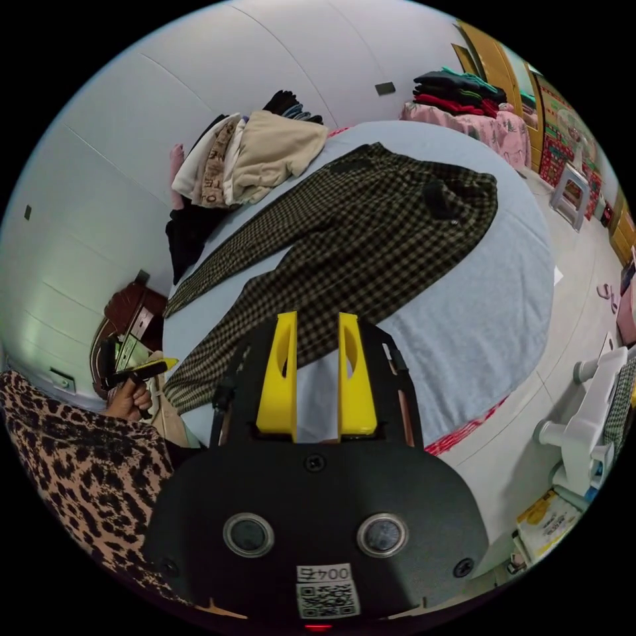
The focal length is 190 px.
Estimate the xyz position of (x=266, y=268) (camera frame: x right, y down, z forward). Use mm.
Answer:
(-139, -146, 475)

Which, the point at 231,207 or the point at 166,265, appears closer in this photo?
the point at 231,207

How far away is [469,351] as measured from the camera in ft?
0.678

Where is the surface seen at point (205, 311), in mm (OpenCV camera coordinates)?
(-389, -39, 569)

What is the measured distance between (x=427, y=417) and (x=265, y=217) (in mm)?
717

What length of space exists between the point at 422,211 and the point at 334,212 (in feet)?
0.668

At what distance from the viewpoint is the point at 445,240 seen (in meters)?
0.262

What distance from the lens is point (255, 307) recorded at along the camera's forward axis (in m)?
0.429

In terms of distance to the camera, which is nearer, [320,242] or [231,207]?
[320,242]

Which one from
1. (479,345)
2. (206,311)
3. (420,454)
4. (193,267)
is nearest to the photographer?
(420,454)

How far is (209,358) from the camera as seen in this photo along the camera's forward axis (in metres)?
0.449

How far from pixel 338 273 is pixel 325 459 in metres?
0.331

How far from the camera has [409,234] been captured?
0.978 feet

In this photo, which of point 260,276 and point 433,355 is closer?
point 433,355

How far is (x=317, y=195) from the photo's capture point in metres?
0.478

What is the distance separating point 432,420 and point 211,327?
583mm

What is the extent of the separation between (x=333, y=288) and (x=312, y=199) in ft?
1.111

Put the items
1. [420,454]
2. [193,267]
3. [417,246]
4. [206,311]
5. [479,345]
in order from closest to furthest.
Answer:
[420,454]
[479,345]
[417,246]
[206,311]
[193,267]

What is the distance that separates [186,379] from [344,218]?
2.139 feet

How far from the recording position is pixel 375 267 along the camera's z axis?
12.41 inches

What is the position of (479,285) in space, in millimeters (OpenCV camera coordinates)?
(254, -59, 221)

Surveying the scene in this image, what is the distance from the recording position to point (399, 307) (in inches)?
10.88

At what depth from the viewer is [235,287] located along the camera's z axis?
0.519m
